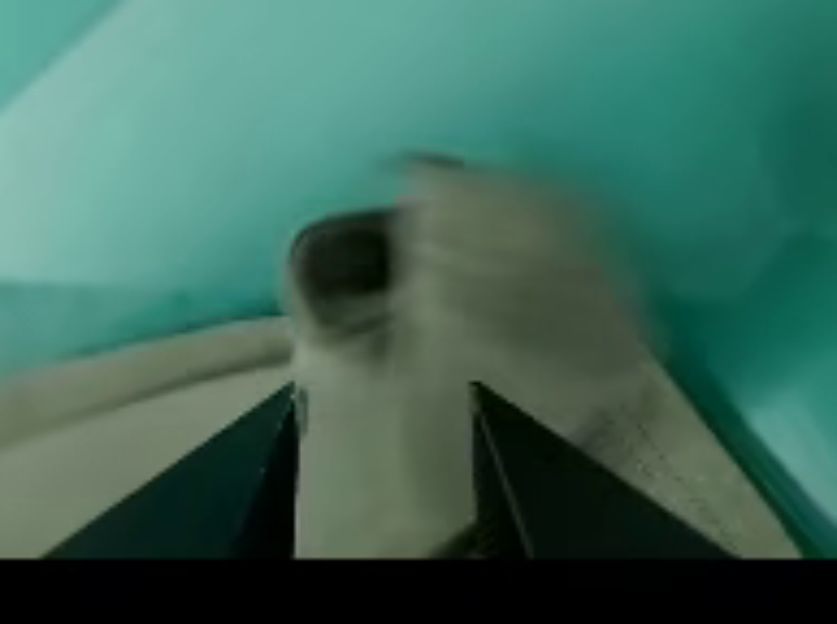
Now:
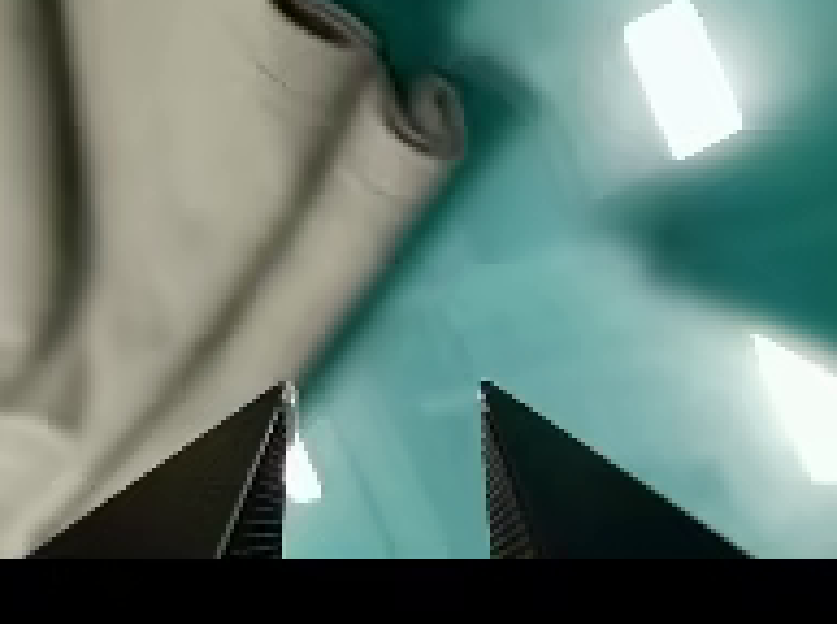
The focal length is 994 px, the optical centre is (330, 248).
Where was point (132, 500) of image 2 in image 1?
on the gripper
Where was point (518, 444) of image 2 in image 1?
on the gripper
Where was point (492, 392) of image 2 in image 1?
on the gripper
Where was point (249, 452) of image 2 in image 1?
on the gripper
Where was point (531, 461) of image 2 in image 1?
on the gripper
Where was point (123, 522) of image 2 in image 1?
on the gripper
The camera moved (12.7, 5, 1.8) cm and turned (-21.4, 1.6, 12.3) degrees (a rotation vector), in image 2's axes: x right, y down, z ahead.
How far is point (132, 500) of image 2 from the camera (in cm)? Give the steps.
Same point in image 1: it moves with the camera, so can't triangulate
Depth ≈ 12.1 cm
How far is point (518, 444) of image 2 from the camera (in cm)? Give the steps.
Same point in image 1: it moves with the camera, so can't triangulate
Depth ≈ 13.6 cm
